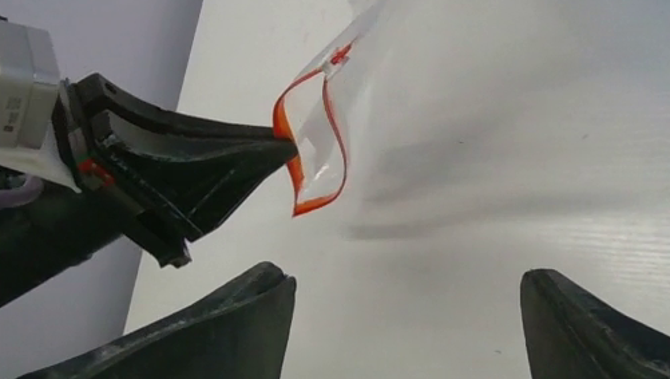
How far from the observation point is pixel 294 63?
26.05 inches

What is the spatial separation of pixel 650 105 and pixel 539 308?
29.3 cm

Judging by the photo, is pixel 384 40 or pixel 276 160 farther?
pixel 384 40

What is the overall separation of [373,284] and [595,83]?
24.4cm

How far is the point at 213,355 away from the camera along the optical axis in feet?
0.316

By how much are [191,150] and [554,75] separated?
26.2 cm

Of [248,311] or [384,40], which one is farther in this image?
[384,40]

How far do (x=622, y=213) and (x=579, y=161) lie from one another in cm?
5.0

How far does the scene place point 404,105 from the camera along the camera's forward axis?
0.522 metres

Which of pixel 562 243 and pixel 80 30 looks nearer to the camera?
pixel 562 243

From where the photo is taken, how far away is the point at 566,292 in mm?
113

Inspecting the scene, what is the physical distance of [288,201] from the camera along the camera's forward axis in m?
0.613

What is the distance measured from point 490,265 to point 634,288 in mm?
108

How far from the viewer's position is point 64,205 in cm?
31.4

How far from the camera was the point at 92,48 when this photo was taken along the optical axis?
2.691ft

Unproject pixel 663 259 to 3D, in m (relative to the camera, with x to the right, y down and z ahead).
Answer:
(0.202, 0.043, 0.329)

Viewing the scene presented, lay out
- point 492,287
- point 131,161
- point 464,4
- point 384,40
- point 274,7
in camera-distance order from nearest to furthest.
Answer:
point 131,161, point 492,287, point 464,4, point 384,40, point 274,7

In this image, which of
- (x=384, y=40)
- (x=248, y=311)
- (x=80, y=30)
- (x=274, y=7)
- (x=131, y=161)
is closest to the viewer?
(x=248, y=311)

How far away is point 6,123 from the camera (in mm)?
258

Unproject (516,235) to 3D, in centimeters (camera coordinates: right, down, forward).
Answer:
(13.4, 3.3, 40.8)

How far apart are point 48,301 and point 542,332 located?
31.20 inches

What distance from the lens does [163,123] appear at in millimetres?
336

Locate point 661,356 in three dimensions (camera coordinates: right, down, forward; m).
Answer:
(0.049, 0.025, 0.080)
